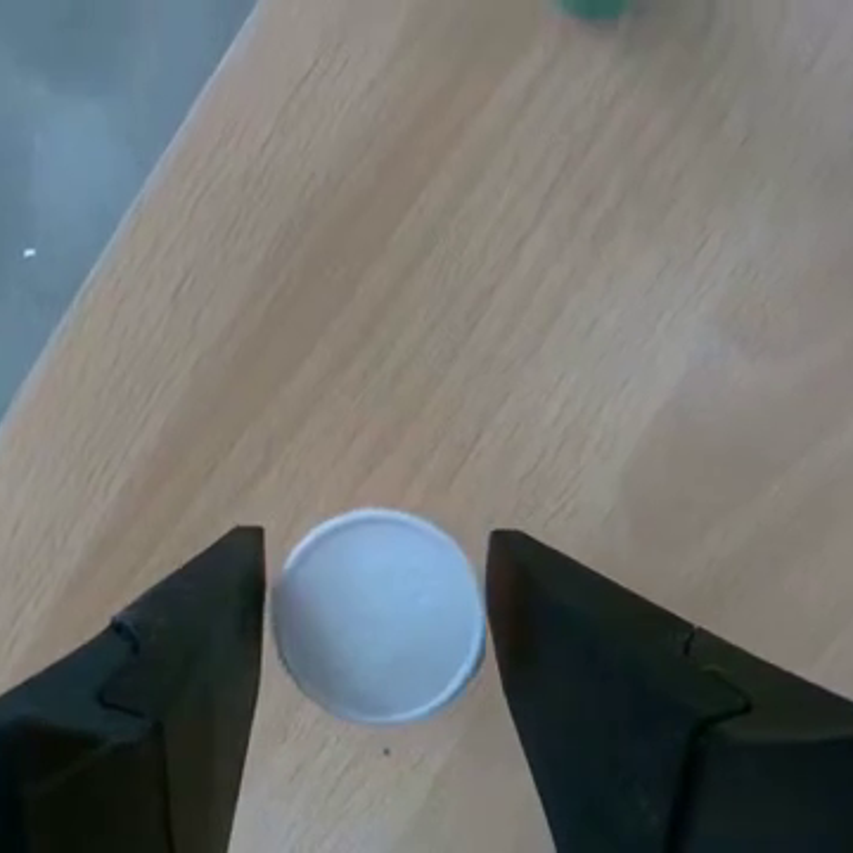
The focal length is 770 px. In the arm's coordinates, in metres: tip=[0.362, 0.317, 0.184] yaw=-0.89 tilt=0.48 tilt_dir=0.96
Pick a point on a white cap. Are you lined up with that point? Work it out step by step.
White cap: at (375, 591)
Where the gripper would land: (390, 566)
Error right in the picture ≈ -0.001 m
Error up in the picture ≈ -0.003 m
Picture right, in the arm's axes = (cos(yaw), sin(yaw)) = (cos(-0.89), sin(-0.89)) = (0.629, -0.777)
Picture up, in the arm's axes = (-sin(yaw), cos(yaw)) = (0.777, 0.629)
Move = error right · picture right + error up · picture up = -0.001 · (0.629, -0.777) + (-0.003) · (0.777, 0.629) = (-0.003, -0.001) m
Target = tip + move = (0.362, 0.317) + (-0.003, -0.001) = (0.359, 0.316) m
Distance to move = √((-0.003)² + (-0.001)²) = 0.003 m
Lined up (within 0.02 m)? 0.003 < 0.02, so yes
